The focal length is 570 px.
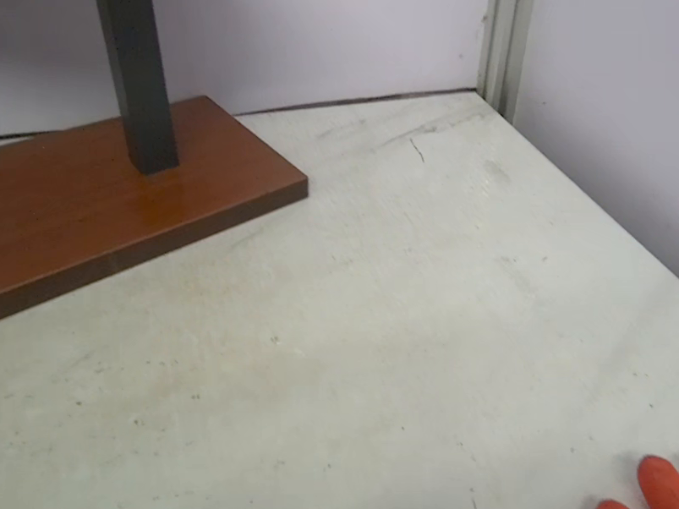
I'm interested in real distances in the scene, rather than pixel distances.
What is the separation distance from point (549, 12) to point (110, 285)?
1.394 feet

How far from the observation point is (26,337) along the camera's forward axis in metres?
0.315

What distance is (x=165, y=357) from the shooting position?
0.996 ft

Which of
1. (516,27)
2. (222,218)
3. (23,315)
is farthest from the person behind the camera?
(516,27)

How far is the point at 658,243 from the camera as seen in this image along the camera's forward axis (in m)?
0.415

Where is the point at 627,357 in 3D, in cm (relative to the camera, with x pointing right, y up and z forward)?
(16.4, -5.4, 30.2)

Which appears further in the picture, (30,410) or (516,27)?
(516,27)

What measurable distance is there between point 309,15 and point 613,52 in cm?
25.6

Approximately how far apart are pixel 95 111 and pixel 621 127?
427 mm

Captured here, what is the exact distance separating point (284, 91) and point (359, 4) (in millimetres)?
98

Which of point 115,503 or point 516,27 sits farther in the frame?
point 516,27

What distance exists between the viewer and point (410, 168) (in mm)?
461

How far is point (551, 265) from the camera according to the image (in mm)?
366

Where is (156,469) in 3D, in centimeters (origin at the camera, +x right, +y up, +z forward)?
(-7.6, -8.6, 25.4)

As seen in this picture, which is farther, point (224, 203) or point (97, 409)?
point (224, 203)

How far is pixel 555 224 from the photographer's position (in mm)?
405

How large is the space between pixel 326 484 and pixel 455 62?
0.435 m

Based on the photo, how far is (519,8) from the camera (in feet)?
1.732

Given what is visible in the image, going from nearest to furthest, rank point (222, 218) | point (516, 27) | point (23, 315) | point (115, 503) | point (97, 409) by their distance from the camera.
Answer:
1. point (115, 503)
2. point (97, 409)
3. point (23, 315)
4. point (222, 218)
5. point (516, 27)

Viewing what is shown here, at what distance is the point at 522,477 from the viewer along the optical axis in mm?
246

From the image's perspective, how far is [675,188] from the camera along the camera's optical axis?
1.296 ft

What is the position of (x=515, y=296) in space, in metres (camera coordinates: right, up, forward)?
(0.111, -0.024, 0.342)

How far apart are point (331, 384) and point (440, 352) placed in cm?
6.2
